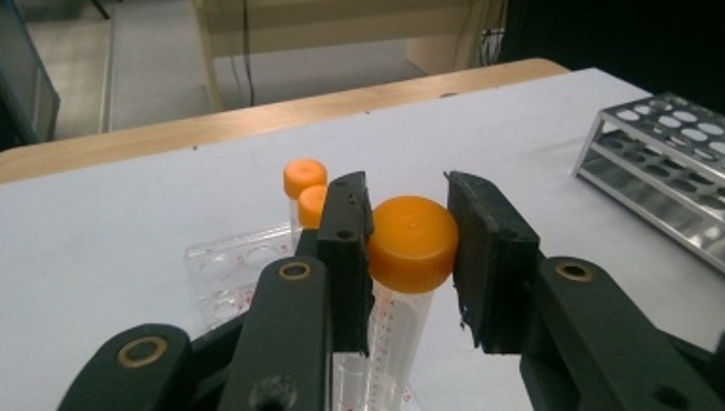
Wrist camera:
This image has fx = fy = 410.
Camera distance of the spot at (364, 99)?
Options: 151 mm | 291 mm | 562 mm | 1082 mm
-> 562 mm
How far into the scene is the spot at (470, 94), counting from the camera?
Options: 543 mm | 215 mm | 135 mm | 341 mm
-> 543 mm
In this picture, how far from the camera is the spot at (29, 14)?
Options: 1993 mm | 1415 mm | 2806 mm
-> 2806 mm
